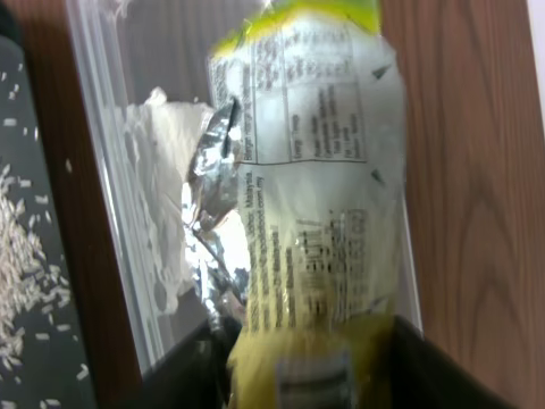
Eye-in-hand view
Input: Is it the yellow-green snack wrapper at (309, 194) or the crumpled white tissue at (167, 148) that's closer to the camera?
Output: The yellow-green snack wrapper is in front.
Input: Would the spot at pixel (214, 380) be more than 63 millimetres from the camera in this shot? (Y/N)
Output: Y
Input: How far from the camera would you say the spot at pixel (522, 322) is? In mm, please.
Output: About 346 millimetres from the camera.
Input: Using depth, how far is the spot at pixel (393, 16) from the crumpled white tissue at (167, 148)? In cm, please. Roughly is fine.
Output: Best guess: 22 centimetres.
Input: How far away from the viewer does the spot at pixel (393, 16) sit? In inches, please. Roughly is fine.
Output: I'd estimate 12 inches.
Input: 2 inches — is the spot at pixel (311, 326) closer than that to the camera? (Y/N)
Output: N
